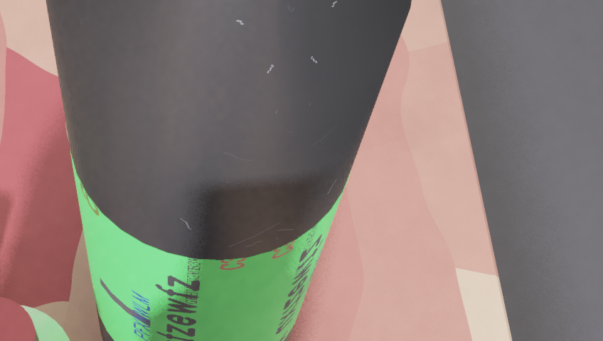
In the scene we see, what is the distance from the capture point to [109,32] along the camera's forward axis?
0.19 m

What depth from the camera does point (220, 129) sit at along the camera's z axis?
19.6 centimetres

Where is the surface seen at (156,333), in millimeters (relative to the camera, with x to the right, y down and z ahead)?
(-52, 58, 315)

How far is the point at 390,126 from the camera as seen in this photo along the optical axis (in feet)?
1.56

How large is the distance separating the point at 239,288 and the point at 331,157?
2.71 inches

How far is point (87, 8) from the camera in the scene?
0.616 ft

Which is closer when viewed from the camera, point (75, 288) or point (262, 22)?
point (262, 22)

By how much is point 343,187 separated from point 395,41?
7.1 cm

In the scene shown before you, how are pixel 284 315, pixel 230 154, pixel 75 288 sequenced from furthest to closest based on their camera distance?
pixel 75 288 → pixel 284 315 → pixel 230 154

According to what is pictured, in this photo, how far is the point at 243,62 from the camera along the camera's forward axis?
0.602 feet

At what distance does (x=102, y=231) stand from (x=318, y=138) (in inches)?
3.58

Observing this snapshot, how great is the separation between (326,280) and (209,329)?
0.425 feet

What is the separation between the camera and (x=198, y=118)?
0.19m

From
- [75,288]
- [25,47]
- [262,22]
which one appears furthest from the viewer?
[25,47]

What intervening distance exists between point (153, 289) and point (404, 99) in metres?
0.24

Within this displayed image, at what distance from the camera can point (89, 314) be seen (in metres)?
0.40

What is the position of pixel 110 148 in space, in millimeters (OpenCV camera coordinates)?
(-47, -5, 219)

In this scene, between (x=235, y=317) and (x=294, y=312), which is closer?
(x=235, y=317)

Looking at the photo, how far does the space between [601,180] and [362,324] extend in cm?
90.1

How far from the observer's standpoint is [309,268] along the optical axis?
11.98 inches

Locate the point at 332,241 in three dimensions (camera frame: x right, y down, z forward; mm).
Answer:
(15, 35, 437)

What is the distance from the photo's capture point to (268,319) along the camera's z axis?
315 mm
